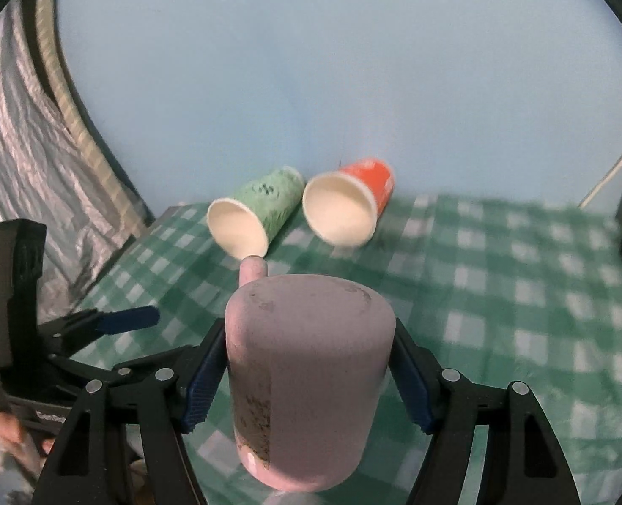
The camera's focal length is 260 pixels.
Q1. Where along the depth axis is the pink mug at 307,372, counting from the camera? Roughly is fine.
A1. 8 cm

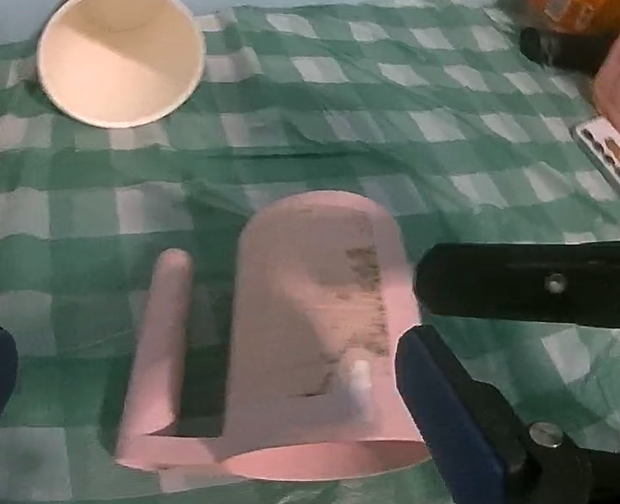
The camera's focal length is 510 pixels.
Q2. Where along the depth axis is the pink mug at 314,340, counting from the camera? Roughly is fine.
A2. 15 cm

